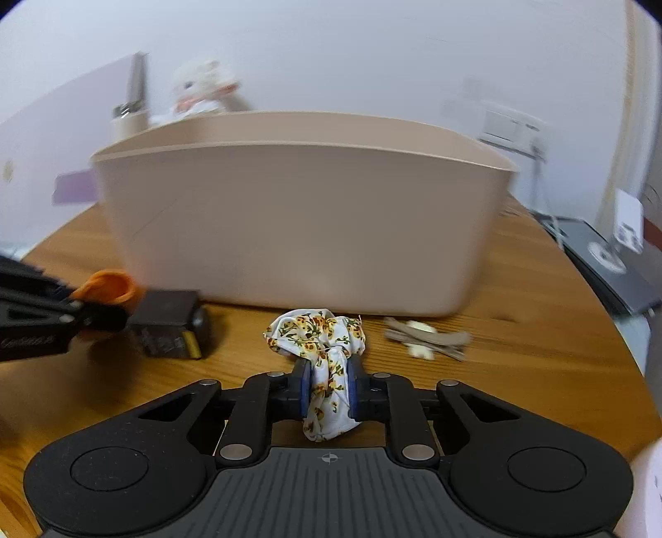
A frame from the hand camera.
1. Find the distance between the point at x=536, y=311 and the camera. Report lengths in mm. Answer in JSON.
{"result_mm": 231}
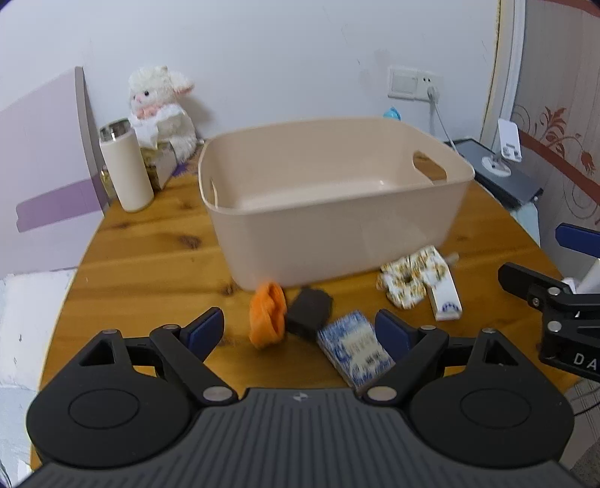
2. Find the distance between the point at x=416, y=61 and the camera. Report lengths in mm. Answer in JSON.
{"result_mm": 581}
